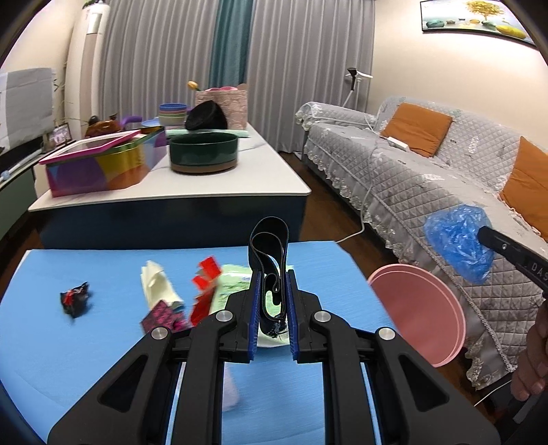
How far is the point at <137, 333> from where the picture was taken, in inches?
7.5 inches
The point at <353, 276> is how far from the camera, in inches?
12.5 inches
Please tell me the depth of the point at <424, 219> as seen from the camera. Give it in inches.
23.4 inches
Is the point at <136, 148> in excess of 6 inches from the lens? Answer yes or no.
yes
Which one is closer to the lens, the point at <306, 309> or the point at <301, 287>, in this image?
the point at <306, 309>
the depth at the point at <266, 184>, in inches?
13.3 inches
